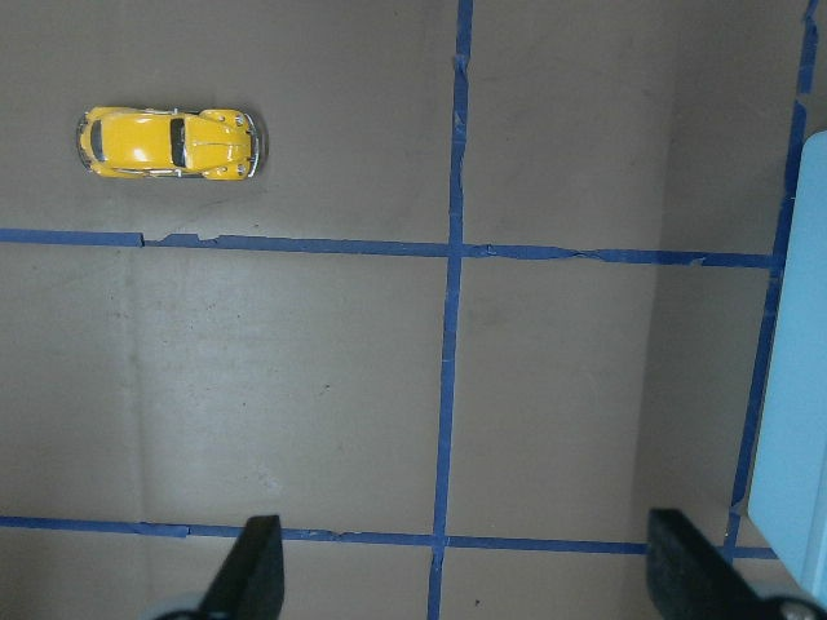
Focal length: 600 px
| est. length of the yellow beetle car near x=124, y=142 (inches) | 5.0 |
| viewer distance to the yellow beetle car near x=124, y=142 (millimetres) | 404 |
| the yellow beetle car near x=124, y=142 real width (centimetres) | 4.4 |
